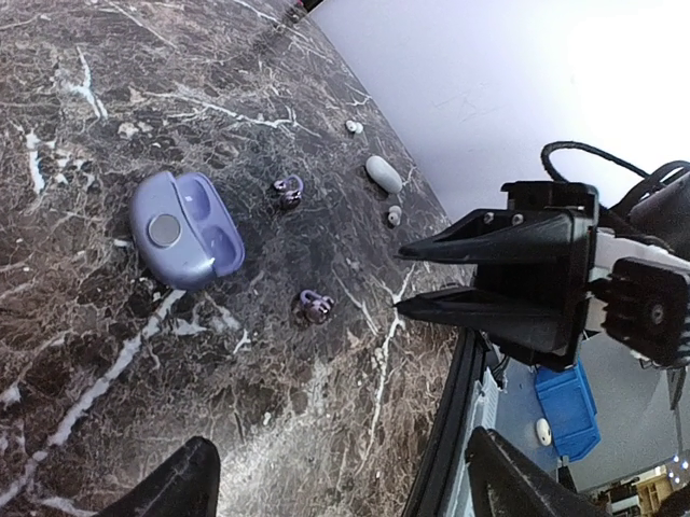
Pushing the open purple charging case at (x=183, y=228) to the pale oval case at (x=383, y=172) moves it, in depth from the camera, farther
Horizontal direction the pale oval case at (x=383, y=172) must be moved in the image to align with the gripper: left.
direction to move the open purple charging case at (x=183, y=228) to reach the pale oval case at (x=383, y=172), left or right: right
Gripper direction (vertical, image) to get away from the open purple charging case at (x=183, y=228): down.
